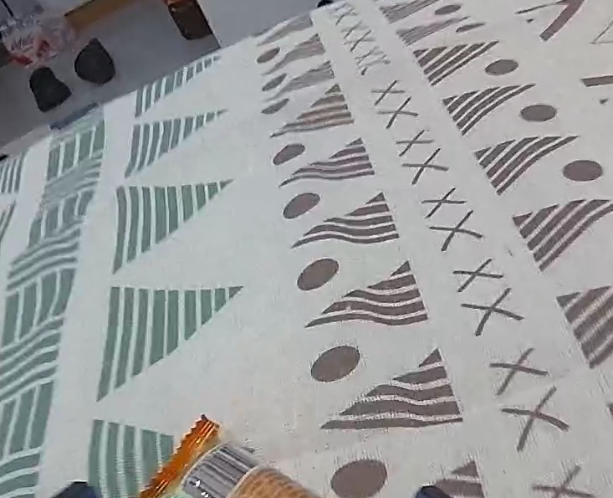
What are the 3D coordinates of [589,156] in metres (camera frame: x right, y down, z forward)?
(0.119, -0.042, 0.244)

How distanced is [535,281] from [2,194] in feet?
1.335

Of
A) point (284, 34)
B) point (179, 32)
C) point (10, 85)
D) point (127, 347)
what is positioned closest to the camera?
point (127, 347)

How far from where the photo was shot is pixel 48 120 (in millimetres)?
1775

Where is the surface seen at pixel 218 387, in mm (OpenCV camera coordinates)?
(-34, 53, 234)

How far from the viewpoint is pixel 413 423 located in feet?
0.640

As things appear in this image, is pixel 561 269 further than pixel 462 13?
No

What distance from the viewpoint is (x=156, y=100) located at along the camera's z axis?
17.46 inches

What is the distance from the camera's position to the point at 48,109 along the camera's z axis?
1852 millimetres

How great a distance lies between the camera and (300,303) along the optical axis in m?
0.250

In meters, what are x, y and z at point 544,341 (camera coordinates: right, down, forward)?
(0.080, 0.029, 0.196)

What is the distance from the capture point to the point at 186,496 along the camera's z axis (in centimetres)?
18.1

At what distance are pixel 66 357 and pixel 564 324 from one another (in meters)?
0.222

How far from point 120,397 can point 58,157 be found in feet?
0.885

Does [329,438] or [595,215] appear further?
[595,215]

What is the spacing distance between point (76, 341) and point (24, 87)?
2158 mm

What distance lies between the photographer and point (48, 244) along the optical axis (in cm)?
36.4

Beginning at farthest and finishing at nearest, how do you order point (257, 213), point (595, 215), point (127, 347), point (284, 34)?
point (284, 34) > point (257, 213) > point (127, 347) > point (595, 215)

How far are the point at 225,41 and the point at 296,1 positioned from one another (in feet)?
0.617

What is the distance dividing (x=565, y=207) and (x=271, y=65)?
24.1 centimetres

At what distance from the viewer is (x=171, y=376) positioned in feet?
0.812

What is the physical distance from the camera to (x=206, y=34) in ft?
5.741

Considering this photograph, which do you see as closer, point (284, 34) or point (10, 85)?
point (284, 34)
